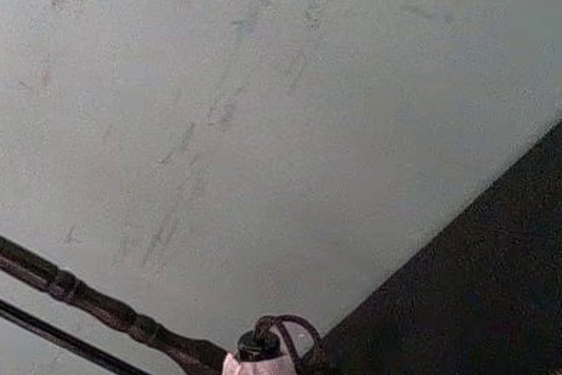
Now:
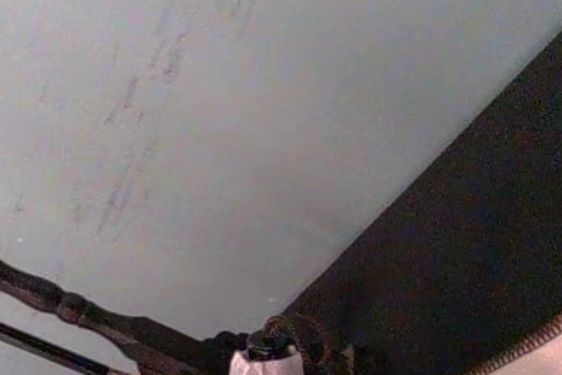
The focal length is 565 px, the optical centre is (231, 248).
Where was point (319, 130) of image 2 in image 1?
[357, 179]
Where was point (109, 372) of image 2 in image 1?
out of view
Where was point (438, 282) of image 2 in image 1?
[468, 322]
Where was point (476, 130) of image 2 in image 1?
[503, 185]
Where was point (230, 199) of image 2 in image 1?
[270, 238]
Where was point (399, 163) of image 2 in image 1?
[429, 212]
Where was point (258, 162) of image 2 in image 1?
[298, 205]
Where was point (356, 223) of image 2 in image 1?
[386, 266]
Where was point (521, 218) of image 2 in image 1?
[547, 265]
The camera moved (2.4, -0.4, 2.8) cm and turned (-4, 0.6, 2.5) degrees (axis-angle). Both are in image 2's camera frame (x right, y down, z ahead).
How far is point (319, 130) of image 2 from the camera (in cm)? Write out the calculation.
In image 1: (357, 179)
Lens distortion: small
With the camera's turn undone = (357, 179) rotated by (4, -0.6, -2.5) degrees = (348, 133)
Parallax in x = 348 - 319 = 29 px
Pixels from centre = 348 - 231 = 117 px
Depth = (focal length · move right - pixels from centre · move ahead) / parallax = (565 · 2.4 - 117 · 2.8) / 29 = (1356 - 327.6) / 29 = 1028.4 / 29 = 35.5 cm
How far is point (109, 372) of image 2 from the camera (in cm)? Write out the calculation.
In image 1: out of view, so can't triangulate
Depth by eye ≈ 23.8 cm
